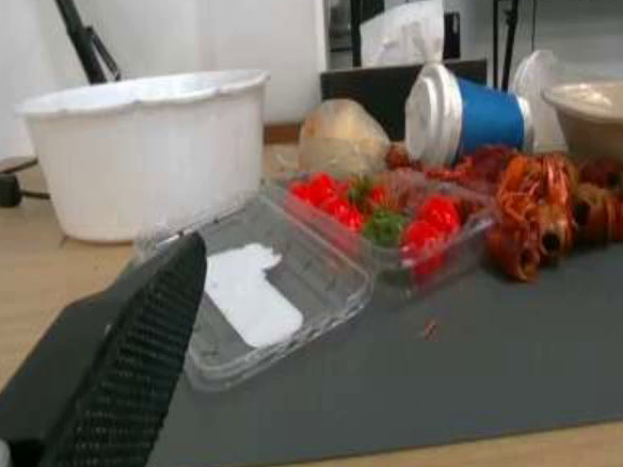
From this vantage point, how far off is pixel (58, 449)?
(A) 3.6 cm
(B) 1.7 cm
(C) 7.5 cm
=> C
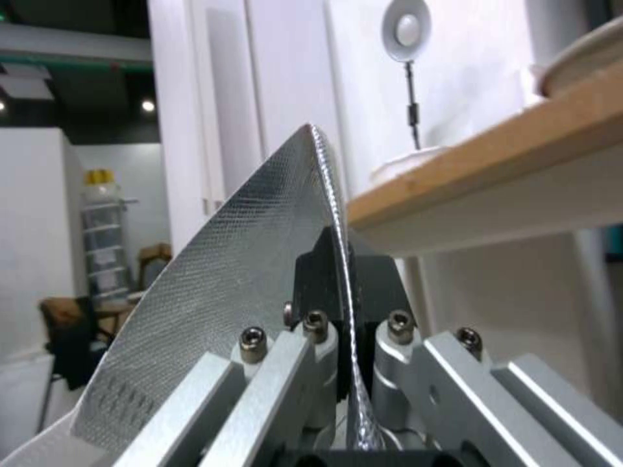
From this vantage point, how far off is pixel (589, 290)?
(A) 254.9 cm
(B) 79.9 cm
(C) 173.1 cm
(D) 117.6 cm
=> B
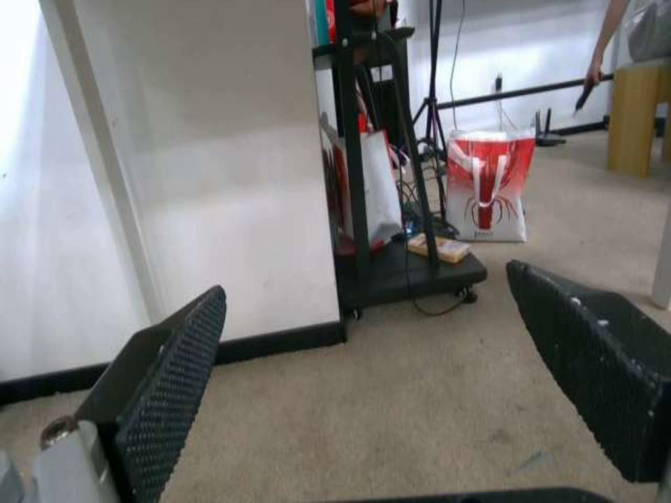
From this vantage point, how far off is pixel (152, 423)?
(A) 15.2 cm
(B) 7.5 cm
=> B
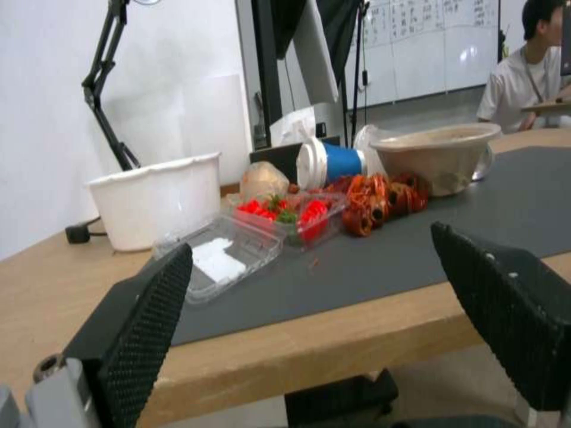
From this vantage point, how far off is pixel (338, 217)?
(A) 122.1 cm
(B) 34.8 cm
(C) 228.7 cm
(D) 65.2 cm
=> B
